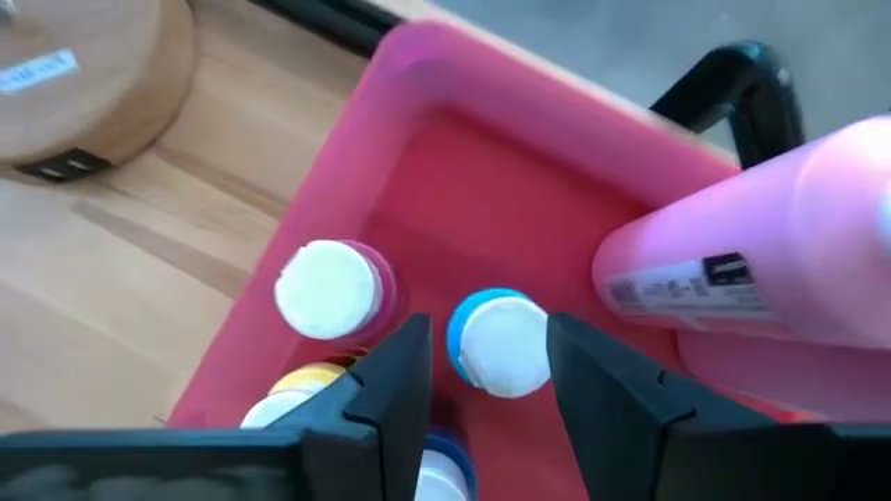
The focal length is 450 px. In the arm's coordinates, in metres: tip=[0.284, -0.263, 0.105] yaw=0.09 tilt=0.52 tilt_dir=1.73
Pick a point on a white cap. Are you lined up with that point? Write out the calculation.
White cap: pixel (329, 280)
Where the gripper would land: (484, 324)
Error right in the image ~ -0.045 m
Error up in the image ~ 0.012 m
Image right, in the arm's axes = (cos(yaw), sin(yaw)) = (cos(0.09), sin(0.09)) = (0.996, 0.090)
Image up, in the arm's axes = (-sin(yaw), cos(yaw)) = (-0.090, 0.996)
Move = error right * image right + error up * image up = -0.045 * (0.996, 0.090) + 0.012 * (-0.090, 0.996) = (-0.046, 0.008) m
Goal = tip + move = (0.284, -0.263) + (-0.046, 0.008) = (0.238, -0.255) m
Length of the move = sqrt((-0.046)**2 + 0.008**2) = 0.047 m
Lined up (within 0.02 m)? 0.047 >= 0.02, so no
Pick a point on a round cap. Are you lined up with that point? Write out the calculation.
Round cap: pixel (440, 478)
Where the gripper would land: (484, 324)
Error right in the image ~ -0.015 m
Error up in the image ~ -0.040 m
Image right, in the arm's axes = (cos(yaw), sin(yaw)) = (cos(0.09), sin(0.09)) = (0.996, 0.090)
Image up, in the arm's axes = (-sin(yaw), cos(yaw)) = (-0.090, 0.996)
Move = error right * image right + error up * image up = -0.015 * (0.996, 0.090) + (-0.040) * (-0.090, 0.996) = (-0.011, -0.041) m
Goal = tip + move = (0.284, -0.263) + (-0.011, -0.041) = (0.273, -0.304) m
Length of the move = sqrt((-0.011)**2 + (-0.041)**2) = 0.042 m
Lined up (within 0.02 m)? 0.042 >= 0.02, so no
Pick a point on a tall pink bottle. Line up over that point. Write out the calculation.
Tall pink bottle: pixel (756, 259)
Where the gripper would land: (484, 324)
Error right in the image ~ 0.061 m
Error up in the image ~ 0.016 m
Image right, in the arm's axes = (cos(yaw), sin(yaw)) = (cos(0.09), sin(0.09)) = (0.996, 0.090)
Image up, in the arm's axes = (-sin(yaw), cos(yaw)) = (-0.090, 0.996)
Move = error right * image right + error up * image up = 0.061 * (0.996, 0.090) + 0.016 * (-0.090, 0.996) = (0.059, 0.021) m
Goal = tip + move = (0.284, -0.263) + (0.059, 0.021) = (0.343, -0.242) m
Length of the move = sqrt(0.059**2 + 0.021**2) = 0.063 m
Lined up to begin with (within 0.02 m)? 0.063 >= 0.02, so no
